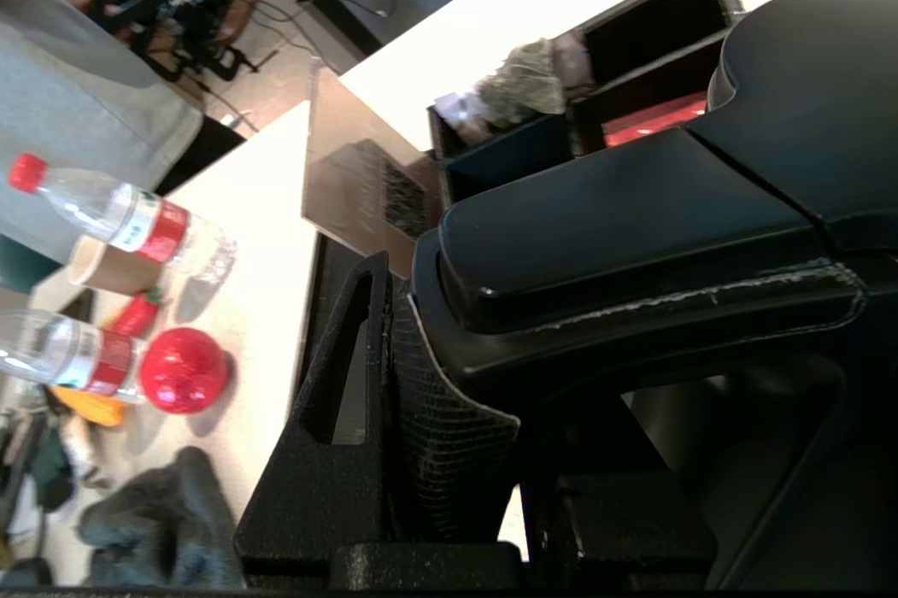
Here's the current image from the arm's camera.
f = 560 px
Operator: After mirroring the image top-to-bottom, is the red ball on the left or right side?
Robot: left
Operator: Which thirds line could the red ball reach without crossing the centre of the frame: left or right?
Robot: left
